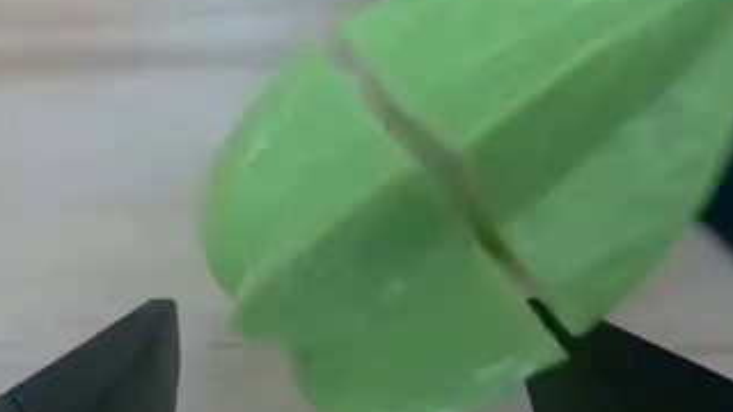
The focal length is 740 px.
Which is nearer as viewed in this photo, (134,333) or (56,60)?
(134,333)

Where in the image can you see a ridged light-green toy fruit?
[486,175]

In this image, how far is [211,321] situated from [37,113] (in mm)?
48

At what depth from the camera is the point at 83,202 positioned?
126 mm

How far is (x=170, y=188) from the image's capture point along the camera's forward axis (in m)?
0.126

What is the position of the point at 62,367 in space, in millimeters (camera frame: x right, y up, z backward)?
(-33, -18, -78)

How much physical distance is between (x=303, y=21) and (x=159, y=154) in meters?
0.034

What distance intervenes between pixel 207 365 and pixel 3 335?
0.038m

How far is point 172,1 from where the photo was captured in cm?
12.5

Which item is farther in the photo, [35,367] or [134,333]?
[35,367]

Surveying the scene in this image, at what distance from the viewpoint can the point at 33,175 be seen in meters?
0.126

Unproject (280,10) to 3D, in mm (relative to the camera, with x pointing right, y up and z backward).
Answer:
(-15, 33, -125)

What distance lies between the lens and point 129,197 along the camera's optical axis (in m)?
0.126

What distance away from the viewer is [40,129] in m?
0.126

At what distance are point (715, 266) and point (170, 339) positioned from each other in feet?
0.284

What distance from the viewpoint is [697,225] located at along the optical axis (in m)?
0.126

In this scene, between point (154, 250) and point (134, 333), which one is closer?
point (134, 333)

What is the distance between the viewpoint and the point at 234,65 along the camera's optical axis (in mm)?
125
